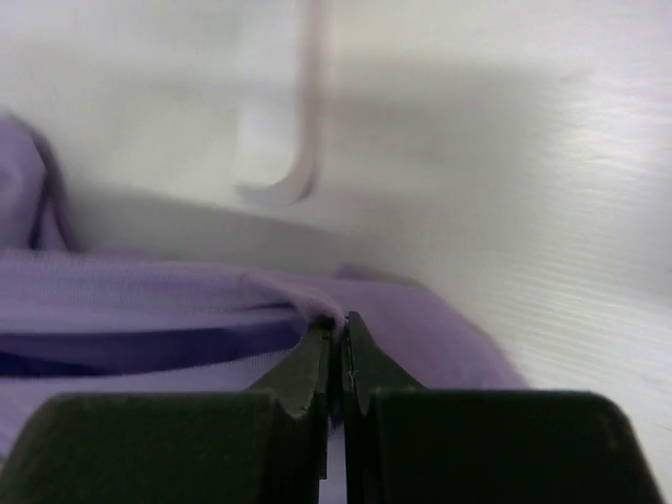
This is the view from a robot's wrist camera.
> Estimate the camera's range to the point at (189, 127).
Approximately 19.4 centimetres
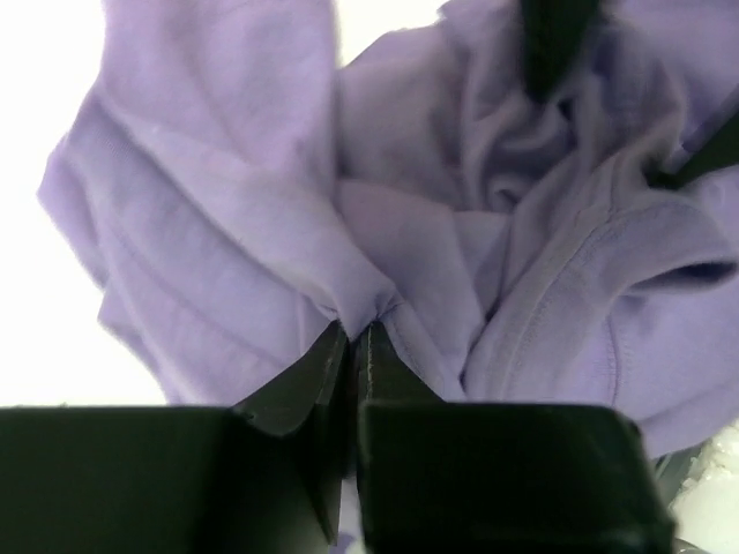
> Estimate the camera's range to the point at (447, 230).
Approximately 14.8 centimetres
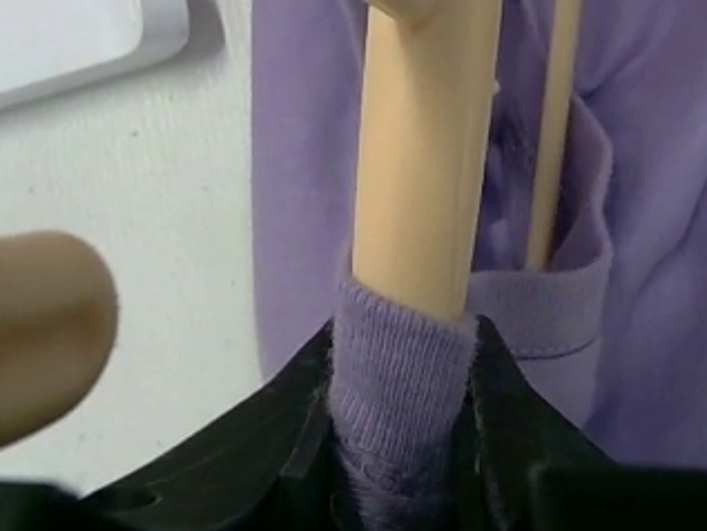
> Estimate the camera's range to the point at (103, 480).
Approximately 29.4 centimetres
